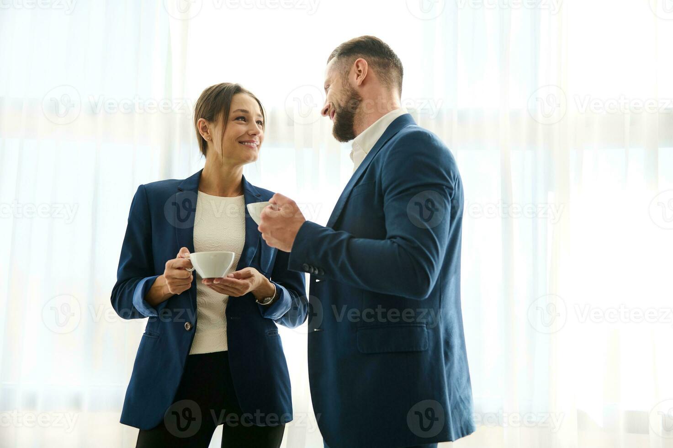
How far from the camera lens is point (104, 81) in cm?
230

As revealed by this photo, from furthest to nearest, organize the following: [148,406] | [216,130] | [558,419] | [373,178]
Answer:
1. [558,419]
2. [216,130]
3. [148,406]
4. [373,178]

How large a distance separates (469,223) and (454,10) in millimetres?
1029

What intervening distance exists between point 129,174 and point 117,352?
2.74 feet

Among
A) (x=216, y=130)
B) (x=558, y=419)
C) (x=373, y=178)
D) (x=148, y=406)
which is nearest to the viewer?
(x=373, y=178)

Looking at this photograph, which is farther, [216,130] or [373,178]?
[216,130]

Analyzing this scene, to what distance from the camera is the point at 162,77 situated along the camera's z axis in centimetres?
228

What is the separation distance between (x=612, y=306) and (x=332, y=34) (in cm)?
186

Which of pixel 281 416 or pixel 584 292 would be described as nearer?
pixel 281 416

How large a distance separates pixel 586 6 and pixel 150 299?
2387 millimetres

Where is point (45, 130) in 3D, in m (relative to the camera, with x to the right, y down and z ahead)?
(-1.43, -0.46, 2.31)

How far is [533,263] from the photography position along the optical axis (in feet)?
7.20

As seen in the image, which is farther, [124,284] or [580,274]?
[580,274]

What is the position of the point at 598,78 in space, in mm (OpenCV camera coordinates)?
(1285, -713, 2303)

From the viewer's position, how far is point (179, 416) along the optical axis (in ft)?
4.35

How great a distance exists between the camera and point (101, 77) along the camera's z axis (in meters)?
2.30

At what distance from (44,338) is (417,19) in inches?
92.9

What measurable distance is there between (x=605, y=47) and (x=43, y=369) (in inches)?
123

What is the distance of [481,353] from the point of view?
2166 millimetres

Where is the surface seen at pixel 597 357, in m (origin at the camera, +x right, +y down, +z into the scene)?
(1.22, 0.62, 2.19)

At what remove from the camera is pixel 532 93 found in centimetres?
226

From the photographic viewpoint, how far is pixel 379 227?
42.5 inches

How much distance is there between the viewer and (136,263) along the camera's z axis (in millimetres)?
1492
